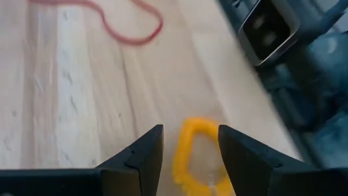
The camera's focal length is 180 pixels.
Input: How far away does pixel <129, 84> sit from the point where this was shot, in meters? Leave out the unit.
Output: 0.138
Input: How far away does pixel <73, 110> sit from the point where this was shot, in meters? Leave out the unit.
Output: 0.124
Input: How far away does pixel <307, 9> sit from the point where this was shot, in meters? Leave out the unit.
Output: 0.118
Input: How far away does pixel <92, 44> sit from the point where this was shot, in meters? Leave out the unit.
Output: 0.149
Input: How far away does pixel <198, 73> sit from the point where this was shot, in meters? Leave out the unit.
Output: 0.150
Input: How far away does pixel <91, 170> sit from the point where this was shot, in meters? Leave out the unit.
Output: 0.036
